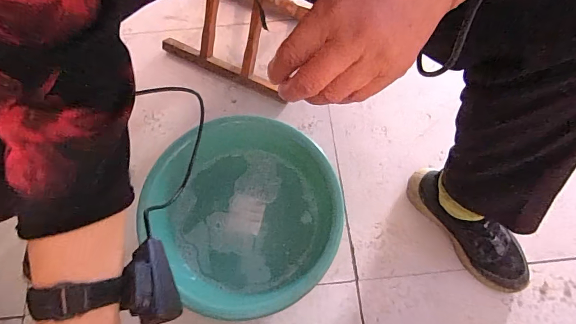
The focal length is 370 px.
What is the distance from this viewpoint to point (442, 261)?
2.280 ft

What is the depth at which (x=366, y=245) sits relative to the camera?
70.5 centimetres

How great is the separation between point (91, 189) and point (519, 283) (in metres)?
0.70

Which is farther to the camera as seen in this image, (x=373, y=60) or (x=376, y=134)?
(x=376, y=134)

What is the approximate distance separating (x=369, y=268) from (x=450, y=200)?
0.20m

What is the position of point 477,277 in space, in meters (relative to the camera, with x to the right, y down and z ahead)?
(0.347, 0.212, 0.671)

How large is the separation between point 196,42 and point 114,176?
0.67 m

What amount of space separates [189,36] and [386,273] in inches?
27.55

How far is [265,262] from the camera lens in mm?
665

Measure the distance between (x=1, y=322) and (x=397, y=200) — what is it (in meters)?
0.77

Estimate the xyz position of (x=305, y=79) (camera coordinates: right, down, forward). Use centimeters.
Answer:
(1.1, -5.1, 22.6)

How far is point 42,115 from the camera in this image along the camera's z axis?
27.1 centimetres

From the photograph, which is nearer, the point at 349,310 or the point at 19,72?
the point at 19,72

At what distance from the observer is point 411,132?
78.7cm

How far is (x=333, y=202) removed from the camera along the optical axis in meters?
0.63

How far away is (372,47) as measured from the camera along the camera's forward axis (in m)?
0.21

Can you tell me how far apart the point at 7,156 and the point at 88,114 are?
6.7 centimetres

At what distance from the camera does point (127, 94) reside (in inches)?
12.58

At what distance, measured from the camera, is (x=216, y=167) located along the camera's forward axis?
731mm

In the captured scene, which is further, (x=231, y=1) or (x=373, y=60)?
(x=231, y=1)

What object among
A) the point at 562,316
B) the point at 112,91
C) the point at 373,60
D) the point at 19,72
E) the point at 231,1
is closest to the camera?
the point at 373,60

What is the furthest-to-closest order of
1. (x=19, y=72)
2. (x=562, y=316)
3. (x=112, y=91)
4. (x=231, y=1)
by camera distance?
(x=231, y=1) > (x=562, y=316) > (x=112, y=91) > (x=19, y=72)

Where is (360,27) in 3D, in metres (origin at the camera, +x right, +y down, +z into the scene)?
(0.040, -0.074, 0.201)
